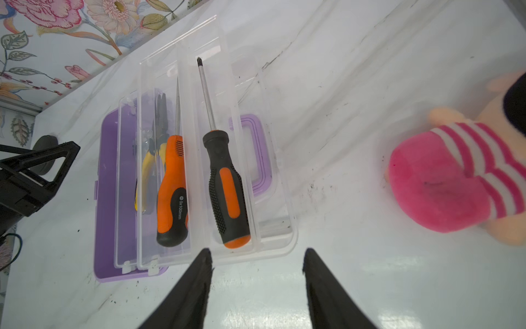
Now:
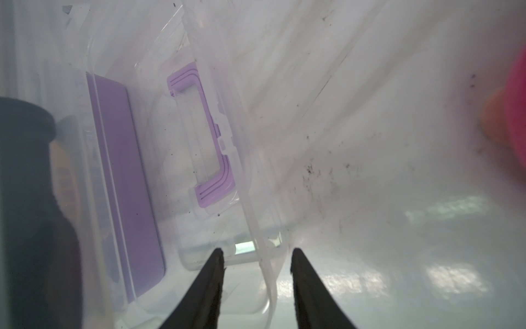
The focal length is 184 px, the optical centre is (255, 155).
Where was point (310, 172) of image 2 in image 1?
[312, 187]
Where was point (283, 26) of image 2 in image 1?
[306, 112]
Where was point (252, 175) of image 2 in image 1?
[278, 185]
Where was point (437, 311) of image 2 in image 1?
[364, 258]
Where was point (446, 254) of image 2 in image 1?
[369, 230]
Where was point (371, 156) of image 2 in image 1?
[342, 183]
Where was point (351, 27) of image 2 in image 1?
[339, 123]
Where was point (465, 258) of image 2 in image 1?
[376, 232]
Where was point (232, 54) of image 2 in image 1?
[275, 117]
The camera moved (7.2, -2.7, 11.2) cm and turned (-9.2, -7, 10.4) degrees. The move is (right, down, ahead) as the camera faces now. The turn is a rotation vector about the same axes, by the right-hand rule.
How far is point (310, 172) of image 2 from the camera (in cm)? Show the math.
In image 1: (312, 187)
Lens distortion: small
Without the rotation = (312, 187) rotated by (9.2, 7, -10.4) degrees = (339, 145)
Parallax in x = 339 − 310 = 29 px
Pixels from centre = 339 − 255 = 84 px
Depth = (focal length × move right − pixels from centre × move ahead) / parallax = (184 × 7.2 − 84 × 11.2) / 29 = (1324.8 − 940.8) / 29 = 384 / 29 = 13.2 cm
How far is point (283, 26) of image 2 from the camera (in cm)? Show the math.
In image 1: (306, 112)
Lens distortion: small, but non-square pixels can throw off triangulation
Estimated depth ≈ 14.0 cm
